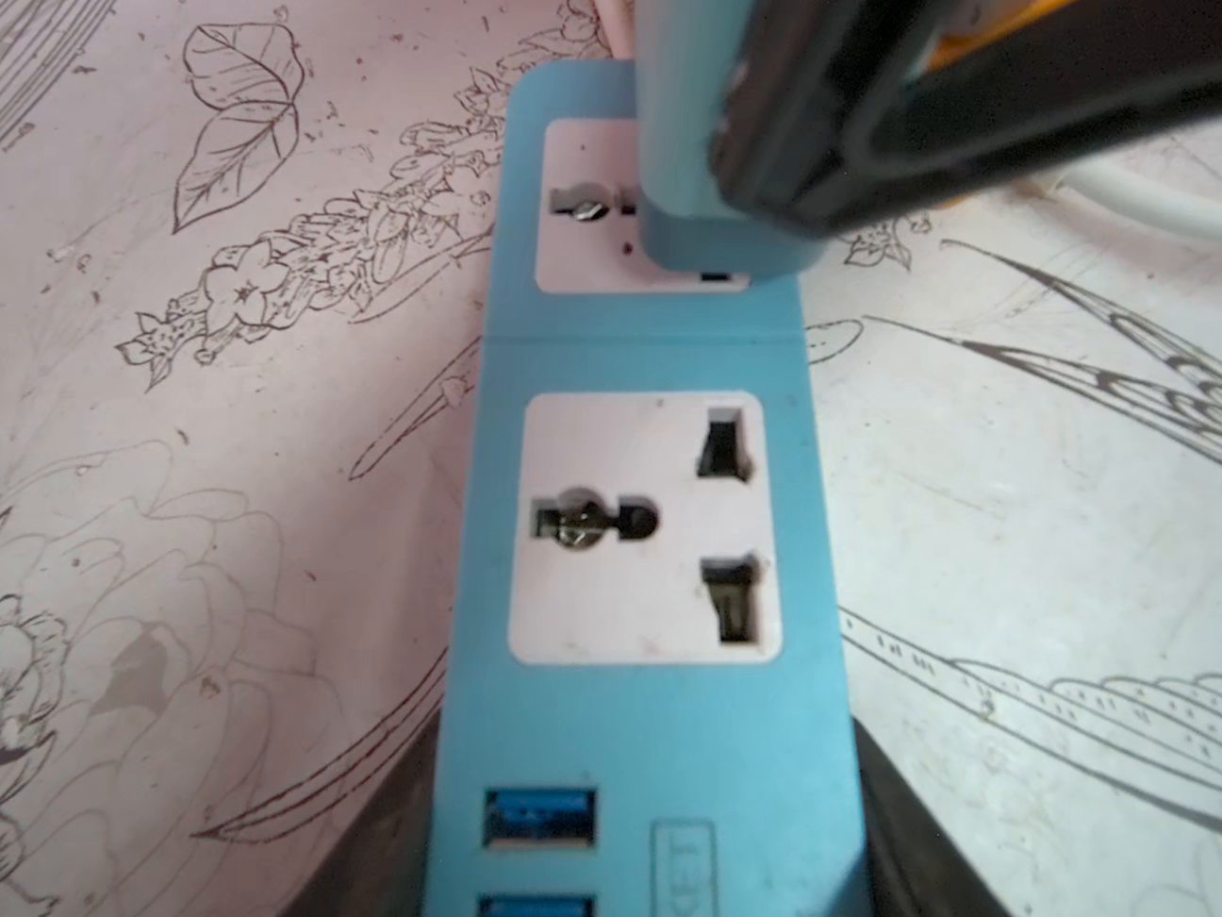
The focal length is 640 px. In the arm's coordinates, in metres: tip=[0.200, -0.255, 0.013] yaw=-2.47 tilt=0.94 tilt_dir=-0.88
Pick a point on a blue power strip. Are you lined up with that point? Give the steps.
Blue power strip: pixel (635, 717)
Spot straight below the gripper: (651, 746)
Error right in the picture ≈ -0.001 m
Error up in the picture ≈ 0.003 m
Picture right, in the arm's axes = (cos(yaw), sin(yaw)) = (cos(-2.47), sin(-2.47)) = (-0.783, -0.622)
Picture up, in the arm's axes = (-sin(yaw), cos(yaw)) = (0.622, -0.783)
Move = error right × picture right + error up × picture up = -0.001 × (-0.783, -0.622) + 0.003 × (0.622, -0.783) = (0.003, -0.002) m
New position = tip + move = (0.200, -0.255) + (0.003, -0.002) = (0.203, -0.257) m
Distance to move = √(0.003² + (-0.002)²) = 0.004 m
Lined up (within 0.02 m)? 0.004 < 0.02, so yes
